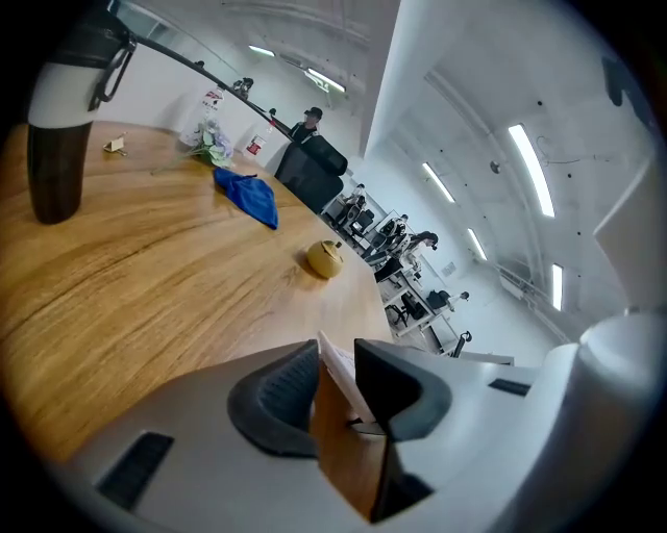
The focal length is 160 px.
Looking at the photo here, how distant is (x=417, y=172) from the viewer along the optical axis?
149.00 inches

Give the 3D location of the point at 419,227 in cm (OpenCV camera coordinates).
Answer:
(269.1, -119.5, 447.8)

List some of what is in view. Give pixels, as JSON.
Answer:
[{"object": "white band", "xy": [65, 96]}]

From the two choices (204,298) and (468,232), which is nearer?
(204,298)

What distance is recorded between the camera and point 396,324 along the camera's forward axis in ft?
9.06

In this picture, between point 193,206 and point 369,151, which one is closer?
point 193,206

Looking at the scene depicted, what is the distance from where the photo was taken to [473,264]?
4614mm

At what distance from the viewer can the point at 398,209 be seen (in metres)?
4.35

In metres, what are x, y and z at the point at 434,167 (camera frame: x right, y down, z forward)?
(2.574, -2.526, 3.220)

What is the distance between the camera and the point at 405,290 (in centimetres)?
211.0

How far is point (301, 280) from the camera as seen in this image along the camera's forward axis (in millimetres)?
317

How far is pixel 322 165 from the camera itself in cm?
103.7

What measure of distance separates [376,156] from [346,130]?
44.67 inches

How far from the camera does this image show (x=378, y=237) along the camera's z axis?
377.4cm

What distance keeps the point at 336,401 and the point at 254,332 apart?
139 millimetres

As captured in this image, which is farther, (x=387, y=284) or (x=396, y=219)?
(x=387, y=284)

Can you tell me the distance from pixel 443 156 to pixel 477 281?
13.924 feet

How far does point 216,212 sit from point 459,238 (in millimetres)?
6068
